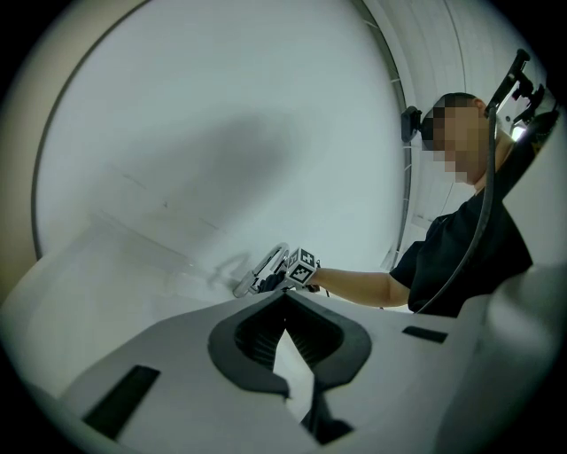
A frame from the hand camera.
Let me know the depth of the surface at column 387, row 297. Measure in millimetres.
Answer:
approx. 298 millimeters
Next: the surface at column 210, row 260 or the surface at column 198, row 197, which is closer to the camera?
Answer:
the surface at column 198, row 197
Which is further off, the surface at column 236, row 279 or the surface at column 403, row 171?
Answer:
the surface at column 403, row 171
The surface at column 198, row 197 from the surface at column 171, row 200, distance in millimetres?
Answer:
approx. 75 millimeters
